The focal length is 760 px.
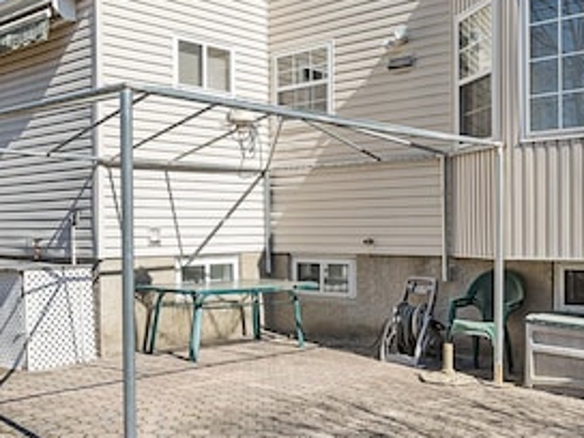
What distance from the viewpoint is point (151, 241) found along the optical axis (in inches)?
377

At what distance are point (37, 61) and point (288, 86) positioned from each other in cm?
350

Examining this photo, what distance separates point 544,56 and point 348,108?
325 cm

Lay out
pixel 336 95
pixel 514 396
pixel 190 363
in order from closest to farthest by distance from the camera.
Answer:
pixel 514 396 → pixel 190 363 → pixel 336 95

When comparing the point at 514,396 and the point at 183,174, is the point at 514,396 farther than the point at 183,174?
No

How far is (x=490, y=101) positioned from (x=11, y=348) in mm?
5996

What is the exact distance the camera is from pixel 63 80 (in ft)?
31.4

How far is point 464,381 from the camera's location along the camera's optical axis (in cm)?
782

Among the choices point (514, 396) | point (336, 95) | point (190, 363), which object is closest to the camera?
point (514, 396)

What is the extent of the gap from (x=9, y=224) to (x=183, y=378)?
3.94 meters

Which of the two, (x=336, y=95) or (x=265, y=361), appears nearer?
(x=265, y=361)

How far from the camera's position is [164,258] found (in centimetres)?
977

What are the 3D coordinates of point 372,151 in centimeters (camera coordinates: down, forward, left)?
(-89, 1003, -105)

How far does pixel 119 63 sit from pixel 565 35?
5.07 m

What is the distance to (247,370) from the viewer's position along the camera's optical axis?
8430 millimetres

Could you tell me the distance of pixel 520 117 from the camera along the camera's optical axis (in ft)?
25.5

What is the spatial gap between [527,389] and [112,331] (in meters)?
4.83

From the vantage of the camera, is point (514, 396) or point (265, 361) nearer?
point (514, 396)

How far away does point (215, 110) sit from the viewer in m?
10.3

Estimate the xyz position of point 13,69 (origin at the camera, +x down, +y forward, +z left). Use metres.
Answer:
(-2.06, 10.42, 3.85)

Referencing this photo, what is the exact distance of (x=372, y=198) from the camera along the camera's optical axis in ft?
32.6

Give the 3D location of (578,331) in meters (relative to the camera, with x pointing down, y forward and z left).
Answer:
(1.05, 7.15, -2.66)

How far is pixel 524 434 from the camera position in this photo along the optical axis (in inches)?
232
